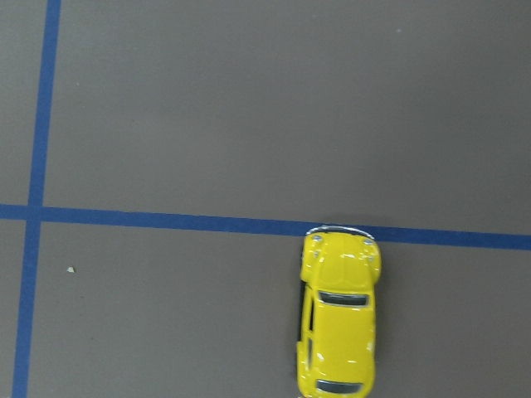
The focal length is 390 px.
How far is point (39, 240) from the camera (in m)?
0.259
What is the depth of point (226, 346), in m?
0.255
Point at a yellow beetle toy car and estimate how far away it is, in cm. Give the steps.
Pixel: (342, 261)
Edges: (300, 310), (374, 314)
Size in the image = √((374 − 300)² + (314 − 310)²) = 74 px
True size ≈ 4.6 cm
Distance from the camera = focal length × true size ÷ size in the image = 390 × 4.6 ÷ 74 = 24.2 cm
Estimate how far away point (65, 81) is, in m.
0.265
